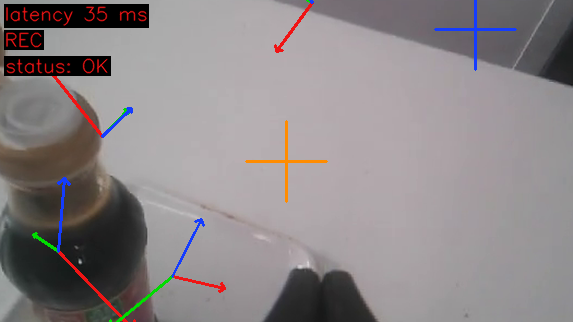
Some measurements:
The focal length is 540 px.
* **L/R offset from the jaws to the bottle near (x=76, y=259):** 107 millimetres to the left
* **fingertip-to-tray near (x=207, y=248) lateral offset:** 89 millimetres to the left
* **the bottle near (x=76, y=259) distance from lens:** 242 millimetres
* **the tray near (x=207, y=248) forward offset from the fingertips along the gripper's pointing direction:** 294 millimetres
